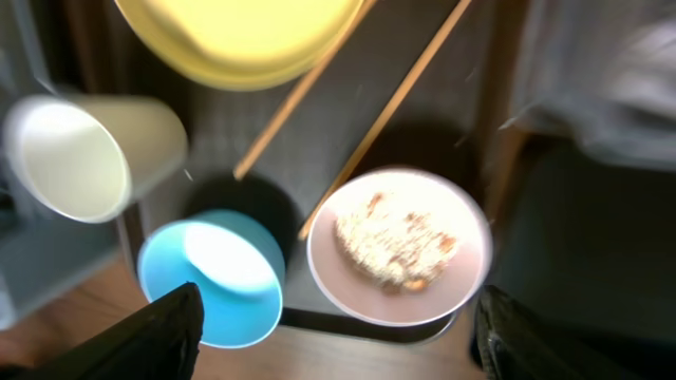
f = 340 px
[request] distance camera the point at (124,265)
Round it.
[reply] 13 in
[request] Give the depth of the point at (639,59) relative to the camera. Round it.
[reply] 8 in
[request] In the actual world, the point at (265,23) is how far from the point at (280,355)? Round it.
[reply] 12 in
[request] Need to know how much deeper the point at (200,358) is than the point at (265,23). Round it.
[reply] 5 in
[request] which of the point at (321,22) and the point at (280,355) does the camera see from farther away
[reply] the point at (280,355)
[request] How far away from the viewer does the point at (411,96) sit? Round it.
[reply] 9 in
